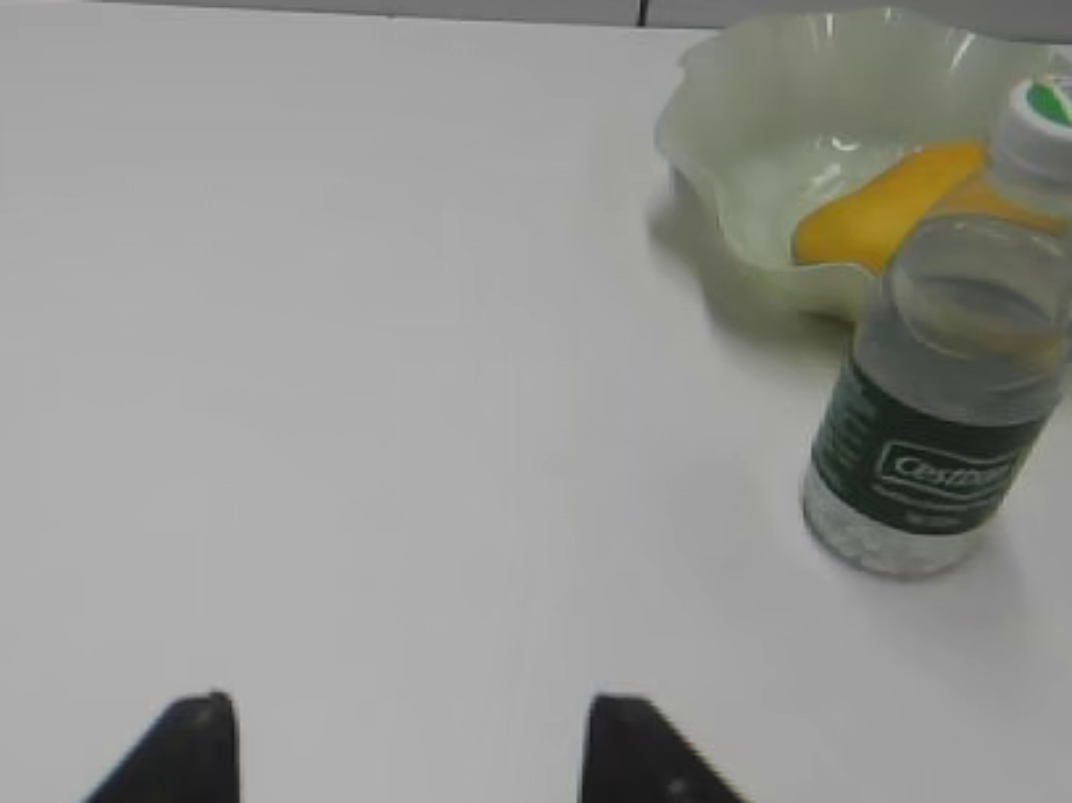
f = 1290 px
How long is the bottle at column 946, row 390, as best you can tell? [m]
Roughly 0.169m at its longest.
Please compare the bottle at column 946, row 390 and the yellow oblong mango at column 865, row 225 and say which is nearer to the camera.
The bottle is the nearer one.
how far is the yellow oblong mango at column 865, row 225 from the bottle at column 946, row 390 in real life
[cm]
I get 14.8cm.
